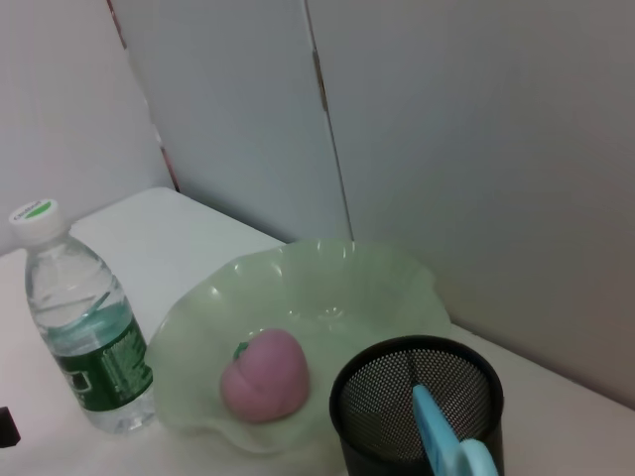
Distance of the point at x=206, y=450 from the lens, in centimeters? The point at x=206, y=450 sits about 42.0 centimeters away.
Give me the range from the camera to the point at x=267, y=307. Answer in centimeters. Roughly 50.8 centimeters.
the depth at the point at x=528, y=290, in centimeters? I'd say 40.6 centimeters.
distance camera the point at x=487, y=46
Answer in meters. Roughly 0.341 meters.
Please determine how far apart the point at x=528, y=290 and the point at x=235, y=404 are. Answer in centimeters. It comes to 21.3 centimeters.
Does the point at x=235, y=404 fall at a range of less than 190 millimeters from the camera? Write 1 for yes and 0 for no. 0
